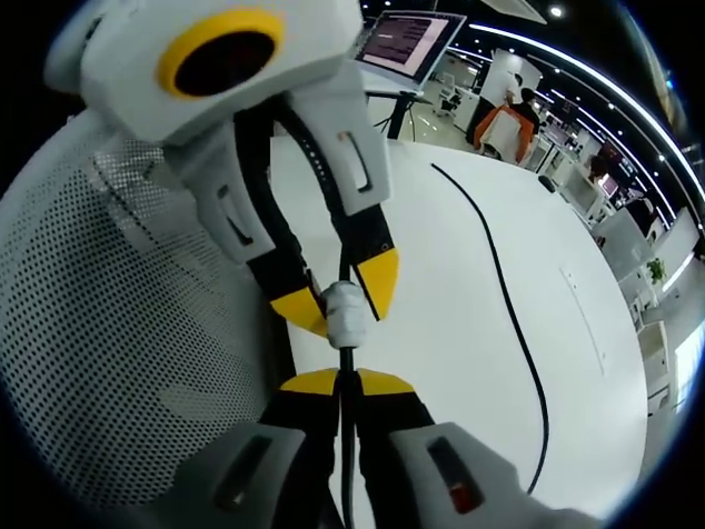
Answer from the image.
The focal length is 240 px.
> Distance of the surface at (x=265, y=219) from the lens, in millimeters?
91 millimeters
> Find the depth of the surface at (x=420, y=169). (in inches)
18.5 inches
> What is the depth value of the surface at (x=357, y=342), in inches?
4.2 inches
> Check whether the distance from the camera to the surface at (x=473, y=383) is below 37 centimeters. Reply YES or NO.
YES
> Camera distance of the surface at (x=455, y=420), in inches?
7.5 inches
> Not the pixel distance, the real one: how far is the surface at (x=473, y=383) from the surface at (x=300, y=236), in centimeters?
27.7 centimeters
